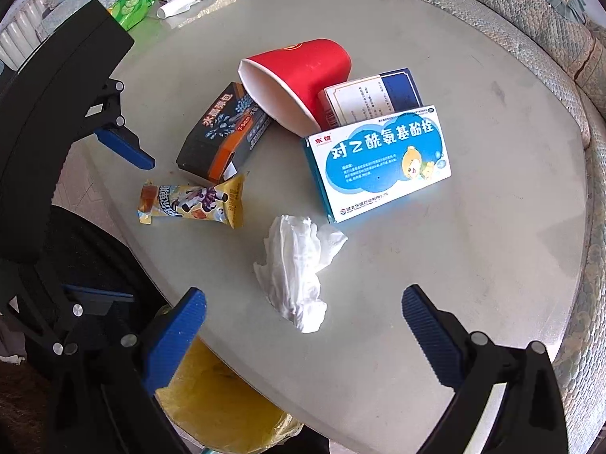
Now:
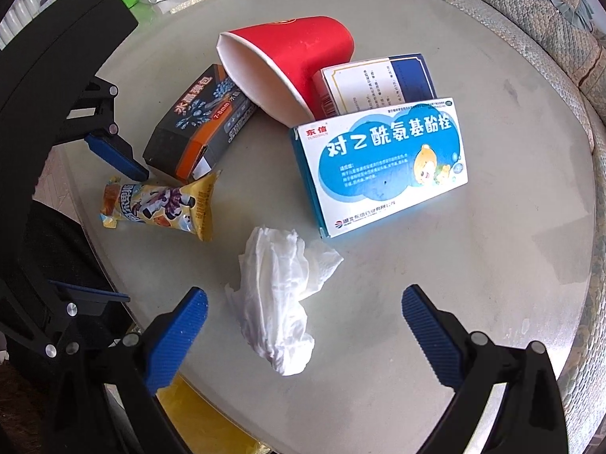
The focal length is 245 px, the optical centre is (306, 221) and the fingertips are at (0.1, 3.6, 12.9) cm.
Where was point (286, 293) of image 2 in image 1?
[304, 263]
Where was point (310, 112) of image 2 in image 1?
[317, 124]
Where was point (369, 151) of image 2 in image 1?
[365, 153]
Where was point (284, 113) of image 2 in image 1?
[296, 126]
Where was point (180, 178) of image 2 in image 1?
[213, 179]
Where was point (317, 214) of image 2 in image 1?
[326, 204]
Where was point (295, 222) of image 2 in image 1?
[309, 210]
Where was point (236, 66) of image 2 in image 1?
[255, 88]
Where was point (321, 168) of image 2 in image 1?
[327, 168]
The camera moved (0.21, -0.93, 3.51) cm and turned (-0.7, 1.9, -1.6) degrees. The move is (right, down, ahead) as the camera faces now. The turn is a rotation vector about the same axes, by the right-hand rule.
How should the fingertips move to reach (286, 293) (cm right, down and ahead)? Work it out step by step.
In image 1: (304, 263)
Lens distortion: small
Without the rotation = (304, 263) rotated by (0.7, -1.9, 1.6) degrees = (295, 260)
Disparity in y = 260 - 293 = -33 px
Pixels from centre = 260 - 221 = 39 px
Depth = (focal length * move down - pixels from centre * move ahead) / disparity = (245 * (-0.93) - 39 * 3.51) / (-33) = (-227.85 - 136.89) / (-33) = -364.74 / (-33) = 11.1 cm
Right of the camera = (x - centre x) * depth / focal length = (286 - 306) * 11.1 / 245 = -0.9 cm
Down from the camera = (y - centre y) * depth / focal length = (293 - 221) * 11.1 / 245 = 3.3 cm
Offset = (right, down, depth) - fingertips = (-0.9, 3.3, 11.1) - (0.1, 3.6, 12.9) = (-1.0, -0.3, -1.8) cm
Between the fingers? yes
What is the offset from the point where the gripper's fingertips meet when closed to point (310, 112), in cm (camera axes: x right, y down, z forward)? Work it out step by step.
In image 1: (317, 124)
Lens distortion: small
Without the rotation = (317, 124) rotated by (0.7, -1.9, 1.6) degrees = (312, 121)
Disparity in y = 121 - 112 = 9 px, too small to triangulate
Depth ~ 13.5 cm
Right of the camera ~ 0.2 cm
Down from the camera ~ -6.5 cm
Offset = (right, down, depth) - fingertips = (0.2, -6.5, 13.5) - (0.1, 3.6, 12.9) = (0.1, -10.1, 0.6) cm
Between the fingers? no
